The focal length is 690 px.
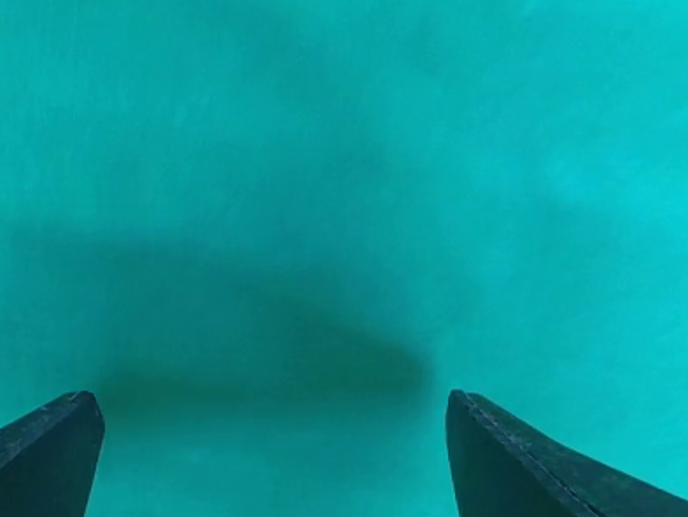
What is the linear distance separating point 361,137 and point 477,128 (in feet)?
0.077

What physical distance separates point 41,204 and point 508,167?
9.6 centimetres

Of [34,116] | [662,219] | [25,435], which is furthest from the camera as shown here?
[662,219]

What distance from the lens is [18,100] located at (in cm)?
13.1

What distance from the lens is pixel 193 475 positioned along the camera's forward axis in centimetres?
15.6

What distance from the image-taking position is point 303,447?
0.157 meters

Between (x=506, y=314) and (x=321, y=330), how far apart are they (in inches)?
1.62

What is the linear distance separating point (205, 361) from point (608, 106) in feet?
0.326

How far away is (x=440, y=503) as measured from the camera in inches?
6.49

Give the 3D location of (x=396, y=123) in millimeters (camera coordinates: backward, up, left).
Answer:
(-141, 27, -10)

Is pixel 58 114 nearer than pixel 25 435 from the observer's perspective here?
No

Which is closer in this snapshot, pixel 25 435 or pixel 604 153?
pixel 25 435

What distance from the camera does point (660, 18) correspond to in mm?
142

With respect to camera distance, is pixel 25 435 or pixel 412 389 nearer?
pixel 25 435

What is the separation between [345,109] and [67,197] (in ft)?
0.192

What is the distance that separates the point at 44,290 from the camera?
14.0 cm

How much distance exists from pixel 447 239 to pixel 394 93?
32 millimetres

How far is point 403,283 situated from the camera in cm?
14.9

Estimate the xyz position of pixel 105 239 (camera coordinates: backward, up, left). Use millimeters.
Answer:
(-139, 4, 49)

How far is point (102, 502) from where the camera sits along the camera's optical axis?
6.10 inches

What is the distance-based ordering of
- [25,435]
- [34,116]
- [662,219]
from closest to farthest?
[25,435], [34,116], [662,219]

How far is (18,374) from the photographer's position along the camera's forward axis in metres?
0.144

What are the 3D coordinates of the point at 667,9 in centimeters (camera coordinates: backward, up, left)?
(-14.2, 4.8, -6.3)
